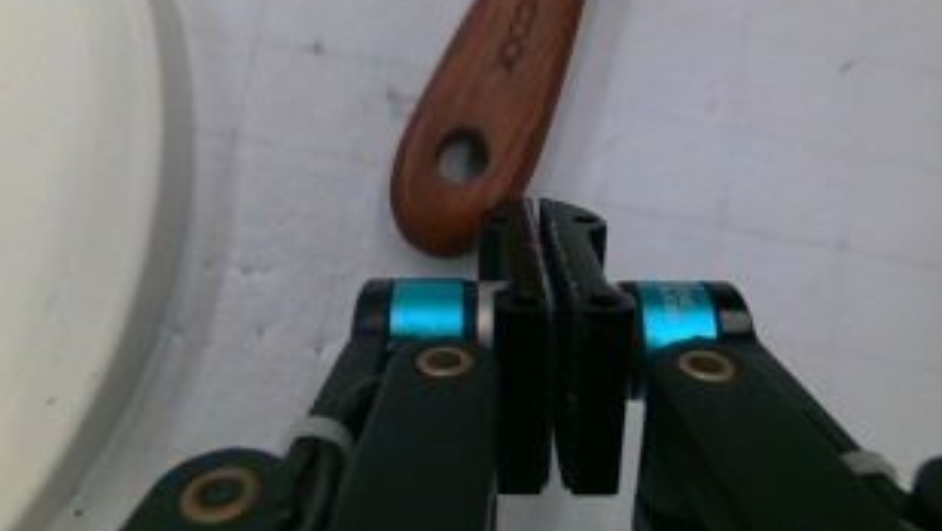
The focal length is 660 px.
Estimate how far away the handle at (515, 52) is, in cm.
11.8
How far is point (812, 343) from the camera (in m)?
0.126
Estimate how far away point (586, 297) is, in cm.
7.4
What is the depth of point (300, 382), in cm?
12.1
